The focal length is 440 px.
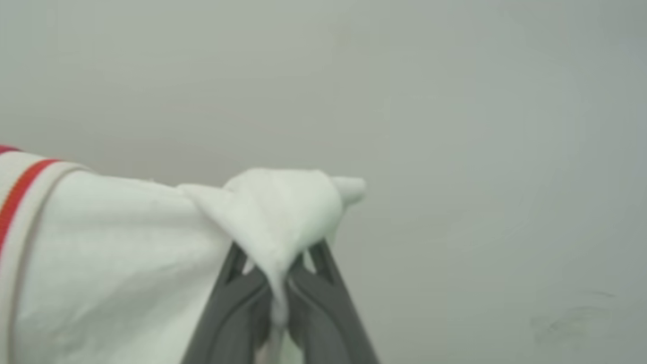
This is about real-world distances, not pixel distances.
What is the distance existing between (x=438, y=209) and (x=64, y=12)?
461 millimetres

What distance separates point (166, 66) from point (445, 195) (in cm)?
33.7

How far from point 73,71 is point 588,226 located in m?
0.598

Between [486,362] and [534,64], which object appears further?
[486,362]

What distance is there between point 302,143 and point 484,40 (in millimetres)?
206

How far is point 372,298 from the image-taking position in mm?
555

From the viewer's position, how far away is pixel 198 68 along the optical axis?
0.457 metres

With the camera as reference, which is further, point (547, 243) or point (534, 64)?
point (547, 243)

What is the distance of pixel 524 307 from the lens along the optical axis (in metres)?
0.552

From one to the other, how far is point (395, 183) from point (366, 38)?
0.522 feet

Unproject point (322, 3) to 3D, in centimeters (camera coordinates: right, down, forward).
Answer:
(-0.2, -17.3, 42.6)

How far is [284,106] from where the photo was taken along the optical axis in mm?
471

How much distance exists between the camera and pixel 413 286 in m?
0.547

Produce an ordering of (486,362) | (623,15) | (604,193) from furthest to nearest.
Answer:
(486,362)
(604,193)
(623,15)

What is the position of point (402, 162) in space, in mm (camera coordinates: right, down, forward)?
(84, -22, 489)

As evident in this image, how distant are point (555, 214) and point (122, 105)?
1.633 ft

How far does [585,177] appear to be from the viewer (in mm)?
488

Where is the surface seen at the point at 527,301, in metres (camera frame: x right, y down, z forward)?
(0.244, 0.145, 0.549)

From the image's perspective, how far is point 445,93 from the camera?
1.512ft

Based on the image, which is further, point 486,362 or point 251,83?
point 486,362

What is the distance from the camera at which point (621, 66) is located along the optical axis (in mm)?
446

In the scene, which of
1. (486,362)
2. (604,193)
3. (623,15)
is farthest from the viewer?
(486,362)

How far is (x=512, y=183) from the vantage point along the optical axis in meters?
0.495
